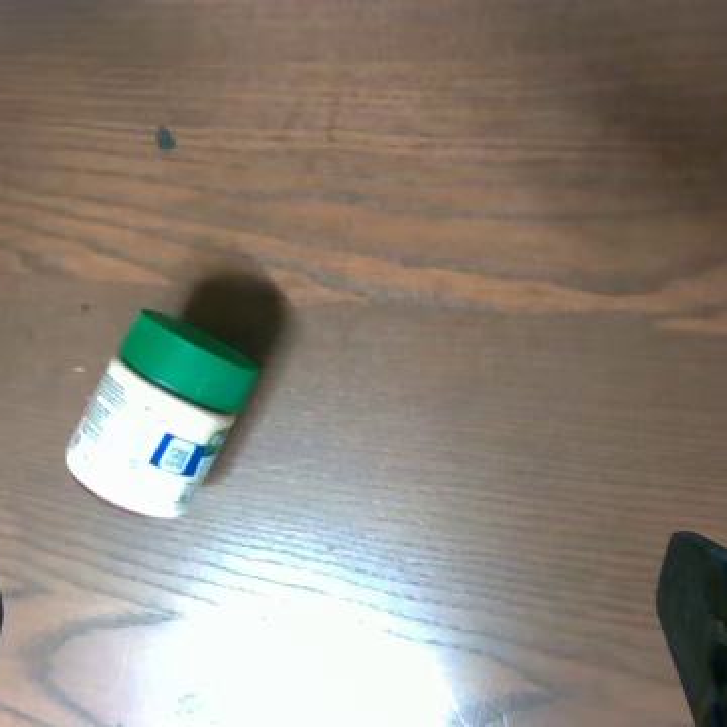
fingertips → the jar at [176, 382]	21.1 centimeters.
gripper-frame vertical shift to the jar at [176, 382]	Down: 6.0 centimeters.
